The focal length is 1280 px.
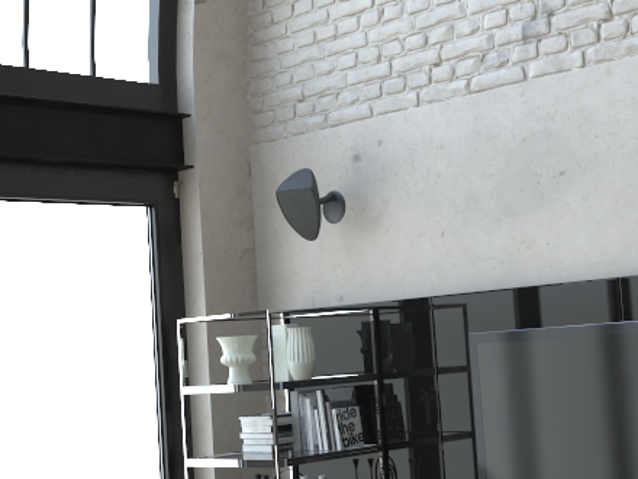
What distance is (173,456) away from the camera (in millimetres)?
5691

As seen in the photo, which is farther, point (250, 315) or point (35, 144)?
point (35, 144)

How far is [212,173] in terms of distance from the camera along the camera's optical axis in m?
5.84

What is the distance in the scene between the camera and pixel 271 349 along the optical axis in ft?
16.0

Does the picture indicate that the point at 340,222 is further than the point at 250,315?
Yes

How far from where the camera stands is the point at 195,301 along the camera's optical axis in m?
5.79

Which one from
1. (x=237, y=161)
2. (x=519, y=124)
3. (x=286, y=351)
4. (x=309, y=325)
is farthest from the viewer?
(x=237, y=161)

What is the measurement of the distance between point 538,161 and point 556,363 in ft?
2.56

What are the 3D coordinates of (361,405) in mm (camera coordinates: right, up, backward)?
(179, -690, -5332)

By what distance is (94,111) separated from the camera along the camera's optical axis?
5556 millimetres

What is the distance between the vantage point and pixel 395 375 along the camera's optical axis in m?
5.20

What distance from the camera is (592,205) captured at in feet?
15.2

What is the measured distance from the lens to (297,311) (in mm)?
4980

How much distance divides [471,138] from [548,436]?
4.01 ft

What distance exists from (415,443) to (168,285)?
1.38 meters

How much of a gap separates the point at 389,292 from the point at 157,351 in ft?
3.63

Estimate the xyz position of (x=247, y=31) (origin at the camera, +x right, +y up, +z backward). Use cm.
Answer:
(-33, 98, -605)

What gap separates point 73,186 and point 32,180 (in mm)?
193

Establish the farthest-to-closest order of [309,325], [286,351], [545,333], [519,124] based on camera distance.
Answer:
[309,325] → [286,351] → [519,124] → [545,333]

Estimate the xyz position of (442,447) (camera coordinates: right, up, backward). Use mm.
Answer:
(486, -815, -5005)

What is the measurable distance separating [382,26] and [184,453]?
76.5 inches

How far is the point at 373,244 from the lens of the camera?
5421 millimetres

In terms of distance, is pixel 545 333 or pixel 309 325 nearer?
pixel 545 333
